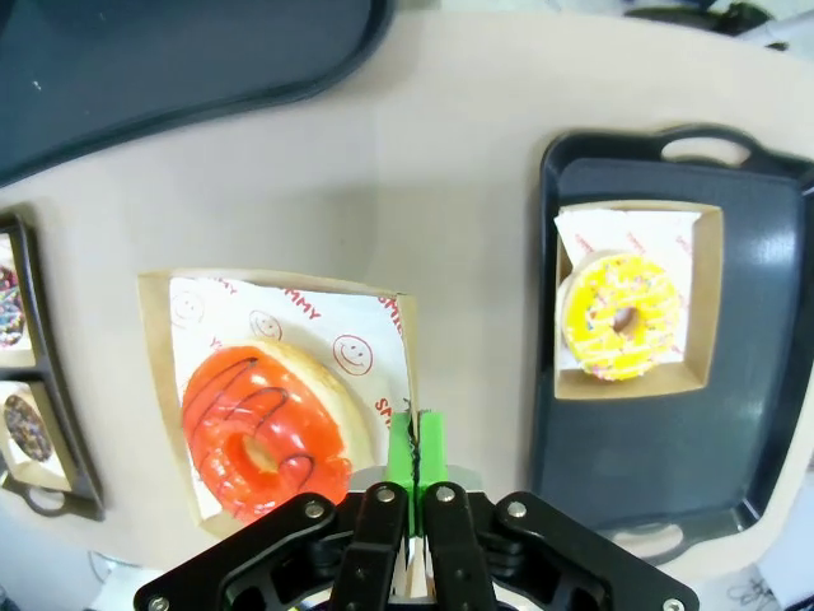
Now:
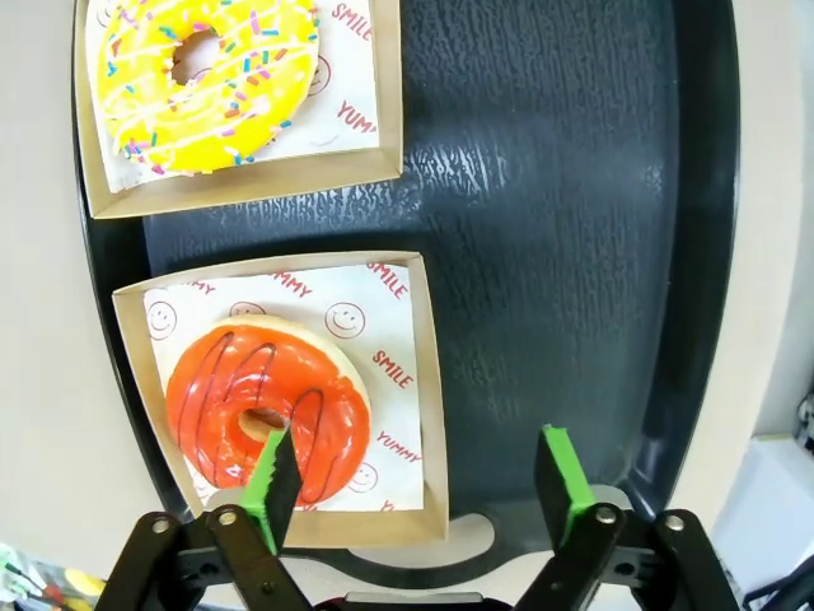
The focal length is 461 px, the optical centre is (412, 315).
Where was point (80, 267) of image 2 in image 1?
[495, 410]
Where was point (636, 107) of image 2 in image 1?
[776, 329]
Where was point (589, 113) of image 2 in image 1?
[758, 336]
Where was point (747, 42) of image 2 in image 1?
out of view
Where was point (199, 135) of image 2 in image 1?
[632, 368]
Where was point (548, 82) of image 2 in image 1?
[745, 323]
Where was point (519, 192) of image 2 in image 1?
[726, 374]
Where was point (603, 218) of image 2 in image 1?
[755, 381]
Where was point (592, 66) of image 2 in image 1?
[762, 313]
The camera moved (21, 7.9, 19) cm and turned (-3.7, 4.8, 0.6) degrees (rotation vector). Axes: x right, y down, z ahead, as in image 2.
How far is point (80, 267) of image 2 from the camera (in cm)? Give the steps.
Match in image 1: (495, 410)
Lens distortion: too large to triangulate
Depth ≈ 19.6 cm
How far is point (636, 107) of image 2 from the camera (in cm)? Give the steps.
Match in image 1: (776, 329)
Lens distortion: too large to triangulate
Depth ≈ 17.3 cm
